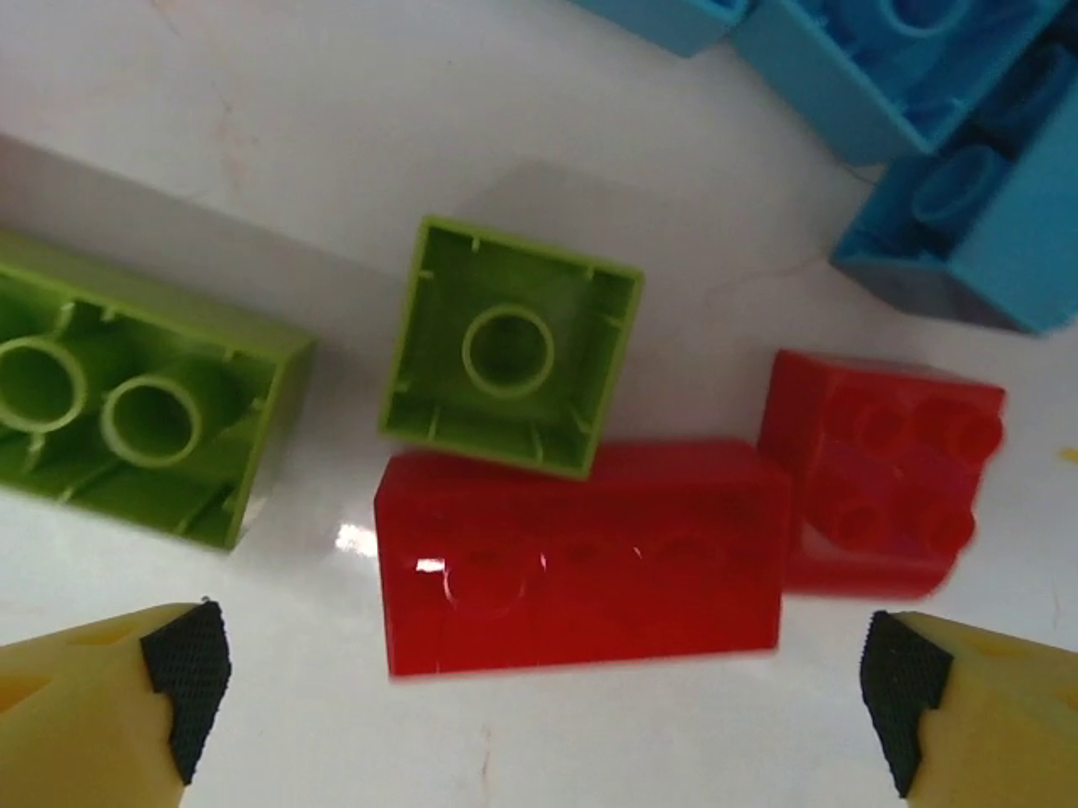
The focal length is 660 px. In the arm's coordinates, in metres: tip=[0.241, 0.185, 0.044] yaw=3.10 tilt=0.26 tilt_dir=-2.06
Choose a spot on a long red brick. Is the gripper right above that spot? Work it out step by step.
Long red brick: at (581, 556)
Spot straight below the gripper: (539, 612)
Gap right in the picture ≈ 0.006 m
Gap up in the picture ≈ 0.010 m
Picture right, in the arm's axes = (cos(yaw), sin(yaw)) = (cos(3.10), sin(3.10)) = (-0.999, 0.042)
Picture up, in the arm's axes = (-sin(yaw), cos(yaw)) = (-0.042, -0.999)
Move = gap right × picture right + gap up × picture up = 0.006 × (-0.999, 0.042) + 0.010 × (-0.042, -0.999) = (-0.006, -0.010) m
Target = tip + move = (0.241, 0.185) + (-0.006, -0.010) = (0.235, 0.175) m
Length of the move = √((-0.006)² + (-0.010)²) = 0.012 m
Lined up (within 0.02 m)? 0.012 < 0.02, so yes
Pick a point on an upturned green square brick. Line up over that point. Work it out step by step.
Upturned green square brick: at (511, 344)
Spot straight below the gripper: (539, 612)
Gap right in the picture ≈ -0.004 m
Gap up in the picture ≈ 0.040 m
Picture right, in the arm's axes = (cos(yaw), sin(yaw)) = (cos(3.10), sin(3.10)) = (-0.999, 0.042)
Picture up, in the arm's axes = (-sin(yaw), cos(yaw)) = (-0.042, -0.999)
Move = gap right × picture right + gap up × picture up = -0.004 × (-0.999, 0.042) + 0.040 × (-0.042, -0.999) = (0.002, -0.040) m
Target = tip + move = (0.241, 0.185) + (0.002, -0.040) = (0.243, 0.145) m
Length of the move = √(0.002² + (-0.040)²) = 0.040 m
Lined up to begin with (within 0.02 m)? 0.040 ≥ 0.02, so no
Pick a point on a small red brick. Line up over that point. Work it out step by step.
Small red brick: at (885, 497)
Spot straight below the gripper: (539, 612)
Gap right in the picture ≈ 0.056 m
Gap up in the picture ≈ 0.015 m
Picture right, in the arm's axes = (cos(yaw), sin(yaw)) = (cos(3.10), sin(3.10)) = (-0.999, 0.042)
Picture up, in the arm's axes = (-sin(yaw), cos(yaw)) = (-0.042, -0.999)
Move = gap right × picture right + gap up × picture up = 0.056 × (-0.999, 0.042) + 0.015 × (-0.042, -0.999) = (-0.057, -0.013) m
Target = tip + move = (0.241, 0.185) + (-0.057, -0.013) = (0.184, 0.172) m
Length of the move = √((-0.057)² + (-0.013)²) = 0.058 m
Lined up to begin with (within 0.02 m)? 0.058 ≥ 0.02, so no
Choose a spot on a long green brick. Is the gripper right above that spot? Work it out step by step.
Long green brick: at (135, 413)
Spot straight below the gripper: (539, 612)
Gap right in the picture ≈ -0.058 m
Gap up in the picture ≈ 0.032 m
Picture right, in the arm's axes = (cos(yaw), sin(yaw)) = (cos(3.10), sin(3.10)) = (-0.999, 0.042)
Picture up, in the arm's axes = (-sin(yaw), cos(yaw)) = (-0.042, -0.999)
Move = gap right × picture right + gap up × picture up = -0.058 × (-0.999, 0.042) + 0.032 × (-0.042, -0.999) = (0.057, -0.034) m
Target = tip + move = (0.241, 0.185) + (0.057, -0.034) = (0.298, 0.151) m
Length of the move = √(0.057² + (-0.034)²) = 0.066 m
Lined up (within 0.02 m)? 0.066 ≥ 0.02, so no
